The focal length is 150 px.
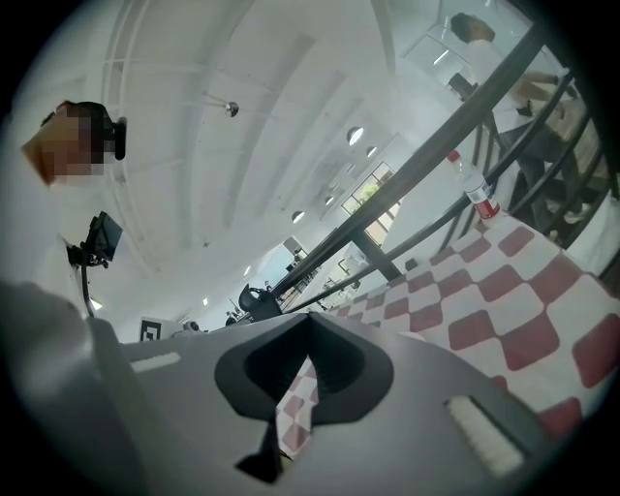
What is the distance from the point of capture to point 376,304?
49.3 centimetres

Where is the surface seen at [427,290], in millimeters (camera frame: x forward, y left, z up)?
(340, -328, -129)

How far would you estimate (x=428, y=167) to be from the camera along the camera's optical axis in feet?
1.25

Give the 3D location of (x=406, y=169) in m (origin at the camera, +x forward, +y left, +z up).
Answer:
(0.420, -0.326, 0.257)

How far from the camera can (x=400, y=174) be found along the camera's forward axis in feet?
1.43

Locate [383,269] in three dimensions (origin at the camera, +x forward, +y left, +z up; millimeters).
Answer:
(628, -330, -117)

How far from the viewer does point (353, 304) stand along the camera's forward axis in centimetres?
63.0

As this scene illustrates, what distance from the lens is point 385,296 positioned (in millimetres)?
489

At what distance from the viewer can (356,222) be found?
58.7cm

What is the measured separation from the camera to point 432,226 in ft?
1.49

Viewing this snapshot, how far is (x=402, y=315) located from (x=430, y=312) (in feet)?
0.28

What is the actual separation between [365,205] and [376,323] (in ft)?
1.39

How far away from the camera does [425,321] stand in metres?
0.27

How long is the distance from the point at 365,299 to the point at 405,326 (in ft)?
0.89

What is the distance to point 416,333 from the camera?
0.27 m

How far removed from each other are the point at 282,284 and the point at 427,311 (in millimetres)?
904

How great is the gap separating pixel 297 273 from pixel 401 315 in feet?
2.12
